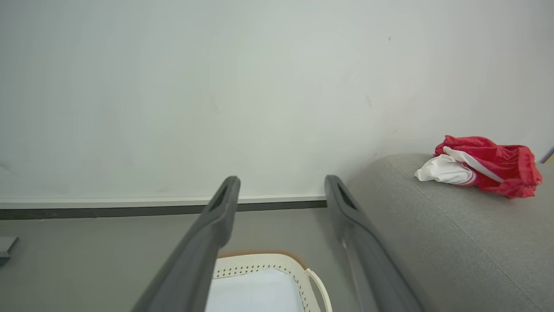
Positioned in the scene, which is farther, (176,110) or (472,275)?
(176,110)

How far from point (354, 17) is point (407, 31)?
0.537 feet

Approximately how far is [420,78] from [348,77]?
245 mm

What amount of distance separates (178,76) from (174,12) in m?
0.118

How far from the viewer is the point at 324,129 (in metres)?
0.637

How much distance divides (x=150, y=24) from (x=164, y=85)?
0.115 meters

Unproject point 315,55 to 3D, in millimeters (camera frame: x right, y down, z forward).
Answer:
(90, -262, 503)

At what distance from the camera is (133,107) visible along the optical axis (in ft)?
1.525

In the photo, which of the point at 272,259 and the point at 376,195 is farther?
the point at 376,195

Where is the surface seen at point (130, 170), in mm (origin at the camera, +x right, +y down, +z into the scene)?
(-389, 13, 550)

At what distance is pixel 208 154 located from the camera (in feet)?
1.915

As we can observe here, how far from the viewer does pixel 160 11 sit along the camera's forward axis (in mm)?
382

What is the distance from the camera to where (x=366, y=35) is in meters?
0.506

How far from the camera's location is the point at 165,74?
44.5 cm

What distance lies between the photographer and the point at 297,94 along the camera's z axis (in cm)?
55.0

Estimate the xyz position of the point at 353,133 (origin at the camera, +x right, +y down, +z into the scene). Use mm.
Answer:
(241, -102, 674)

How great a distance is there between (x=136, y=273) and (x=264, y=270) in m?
0.315

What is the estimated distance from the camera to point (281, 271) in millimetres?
499

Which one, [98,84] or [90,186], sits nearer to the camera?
[98,84]

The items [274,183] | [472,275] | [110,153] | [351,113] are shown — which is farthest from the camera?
[274,183]

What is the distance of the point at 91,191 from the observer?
0.555 meters

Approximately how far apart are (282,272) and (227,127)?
38.5cm

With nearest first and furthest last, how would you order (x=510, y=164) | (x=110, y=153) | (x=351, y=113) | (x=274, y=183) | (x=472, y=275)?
(x=472, y=275), (x=510, y=164), (x=110, y=153), (x=351, y=113), (x=274, y=183)
